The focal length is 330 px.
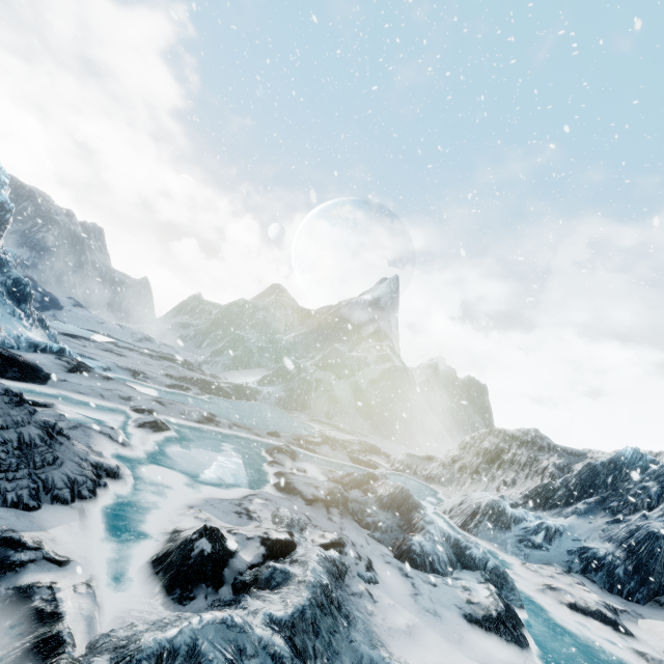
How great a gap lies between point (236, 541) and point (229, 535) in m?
0.14

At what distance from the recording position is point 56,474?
5059 millimetres

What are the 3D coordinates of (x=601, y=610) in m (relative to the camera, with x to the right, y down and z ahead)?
(6.35, 6.57, 7.84)

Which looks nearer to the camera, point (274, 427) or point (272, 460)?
point (272, 460)

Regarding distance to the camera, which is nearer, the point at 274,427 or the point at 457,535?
the point at 457,535

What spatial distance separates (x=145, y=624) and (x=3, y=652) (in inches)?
39.8

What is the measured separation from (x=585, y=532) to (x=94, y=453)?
1572 cm

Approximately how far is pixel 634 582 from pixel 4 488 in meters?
15.7

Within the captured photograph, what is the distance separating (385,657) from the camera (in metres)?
3.90

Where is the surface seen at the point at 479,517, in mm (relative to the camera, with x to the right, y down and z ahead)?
(5225, 6546, 11734)

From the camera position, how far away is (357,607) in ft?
15.8

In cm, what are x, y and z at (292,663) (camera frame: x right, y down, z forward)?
(-36, 302, 303)

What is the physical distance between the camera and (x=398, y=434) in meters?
41.2

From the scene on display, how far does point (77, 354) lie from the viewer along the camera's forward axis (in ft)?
61.3

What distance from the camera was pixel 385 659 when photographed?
387 cm

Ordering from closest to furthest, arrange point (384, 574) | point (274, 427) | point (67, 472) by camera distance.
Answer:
point (67, 472) < point (384, 574) < point (274, 427)

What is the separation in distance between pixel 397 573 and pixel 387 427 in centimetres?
3613

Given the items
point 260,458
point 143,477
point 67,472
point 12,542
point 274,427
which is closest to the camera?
point 12,542

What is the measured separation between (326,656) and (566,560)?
11.4 m

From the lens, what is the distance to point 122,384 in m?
14.3

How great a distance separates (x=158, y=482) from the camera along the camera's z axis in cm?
696

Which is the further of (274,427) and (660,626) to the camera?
(274,427)

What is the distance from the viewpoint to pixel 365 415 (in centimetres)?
4147
